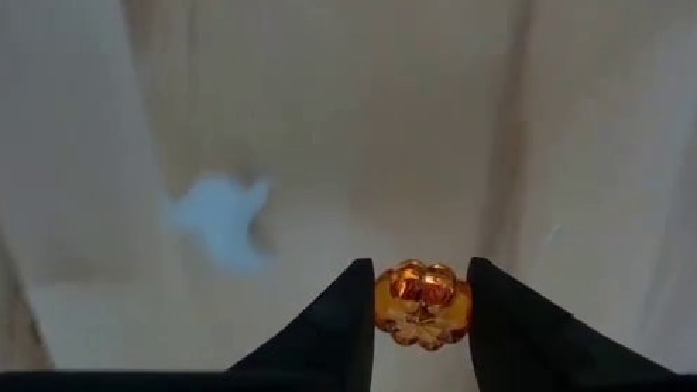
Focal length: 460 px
Between the tiny orange pumpkin trinket at (x=422, y=304) and pixel (x=188, y=236), the one lying at greater depth is pixel (x=188, y=236).
Measured from the camera, pixel (x=611, y=237) is 5 in away.
The camera is separated from the white trinket at (x=220, y=218) by 5 in.
From where the picture was taken, pixel (x=162, y=290) is about 5 in away.
Pixel (x=536, y=306) lies at roughly 3 in from the camera.
Looking through the camera, pixel (x=625, y=172) is about 5 in away.
Looking through the camera, pixel (x=310, y=109) is about 4 in away.
The distance from the camera to pixel (x=386, y=157) is 5 in.
